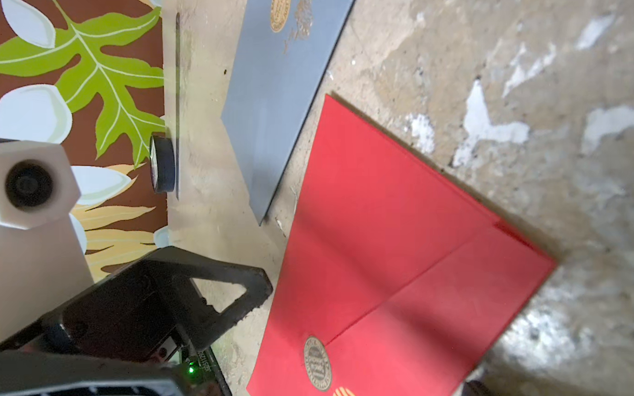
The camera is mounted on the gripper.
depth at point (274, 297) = 201 mm
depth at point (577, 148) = 68 mm
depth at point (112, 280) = 174 mm
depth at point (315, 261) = 158 mm
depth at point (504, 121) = 82 mm
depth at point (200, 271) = 182 mm
